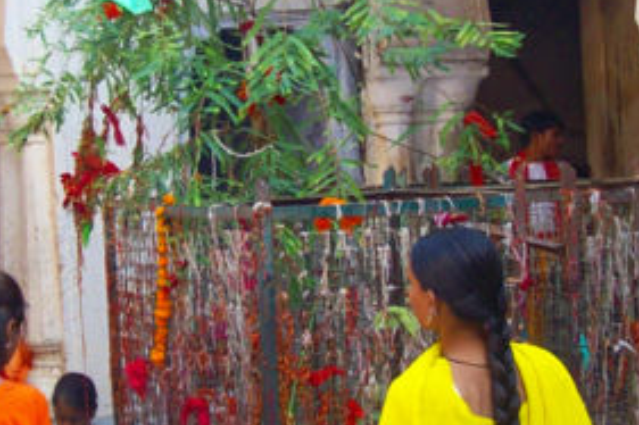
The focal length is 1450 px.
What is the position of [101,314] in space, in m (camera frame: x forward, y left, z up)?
(7.61, 1.15, -0.54)

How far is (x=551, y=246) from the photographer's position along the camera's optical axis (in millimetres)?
3977

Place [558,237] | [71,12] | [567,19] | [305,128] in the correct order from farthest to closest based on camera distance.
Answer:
1. [567,19]
2. [305,128]
3. [71,12]
4. [558,237]

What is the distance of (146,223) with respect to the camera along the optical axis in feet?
14.8

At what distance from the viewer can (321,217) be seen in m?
3.85

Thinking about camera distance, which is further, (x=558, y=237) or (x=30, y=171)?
(x=30, y=171)

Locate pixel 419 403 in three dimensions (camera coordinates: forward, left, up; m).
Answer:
(2.45, -0.17, -0.32)

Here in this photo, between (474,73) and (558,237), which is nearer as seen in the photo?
(558,237)

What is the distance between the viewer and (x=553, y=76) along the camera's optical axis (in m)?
10.4

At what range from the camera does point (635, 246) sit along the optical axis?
4156 mm

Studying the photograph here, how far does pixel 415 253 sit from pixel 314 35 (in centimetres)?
214

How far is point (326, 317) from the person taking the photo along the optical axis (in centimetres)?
387

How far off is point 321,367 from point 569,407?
1.36 m

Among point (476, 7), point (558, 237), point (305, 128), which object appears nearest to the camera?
point (558, 237)

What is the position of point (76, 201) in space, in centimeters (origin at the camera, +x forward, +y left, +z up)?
(498, 84, 4)

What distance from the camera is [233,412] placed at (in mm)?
3990

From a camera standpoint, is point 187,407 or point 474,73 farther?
point 474,73

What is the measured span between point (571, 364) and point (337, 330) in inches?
28.0

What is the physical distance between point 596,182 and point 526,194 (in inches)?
26.3

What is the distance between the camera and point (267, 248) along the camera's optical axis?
147 inches

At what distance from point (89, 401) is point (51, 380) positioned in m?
2.37

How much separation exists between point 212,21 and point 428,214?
113cm

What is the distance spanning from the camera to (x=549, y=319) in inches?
160
